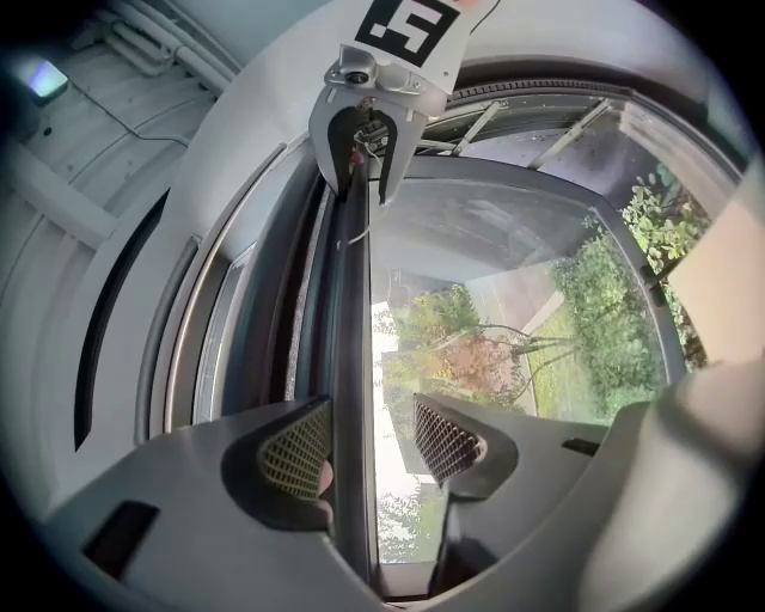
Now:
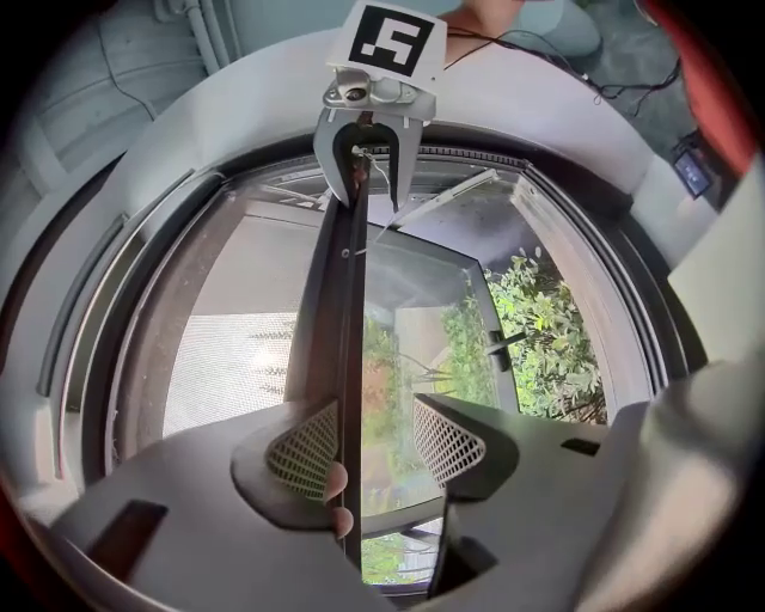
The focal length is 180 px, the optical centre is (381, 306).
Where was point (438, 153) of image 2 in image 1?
[568, 87]
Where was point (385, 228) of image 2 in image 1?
[524, 169]
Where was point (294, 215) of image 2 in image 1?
[431, 168]
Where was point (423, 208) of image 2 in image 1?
[559, 144]
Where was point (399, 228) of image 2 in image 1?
[539, 168]
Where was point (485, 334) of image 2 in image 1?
[633, 272]
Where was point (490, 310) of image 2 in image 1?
[633, 245]
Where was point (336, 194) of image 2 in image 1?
moved
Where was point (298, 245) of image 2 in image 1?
[451, 198]
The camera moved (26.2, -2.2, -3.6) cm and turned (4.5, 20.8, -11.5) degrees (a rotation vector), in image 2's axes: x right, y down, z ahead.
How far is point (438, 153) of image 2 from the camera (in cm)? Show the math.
Same point in image 1: (568, 87)
Lens distortion: too large to triangulate
Depth by eye ≈ 30.5 cm
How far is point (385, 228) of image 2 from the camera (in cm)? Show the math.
Same point in image 1: (524, 169)
Lens distortion: too large to triangulate
Depth by eye ≈ 48.5 cm
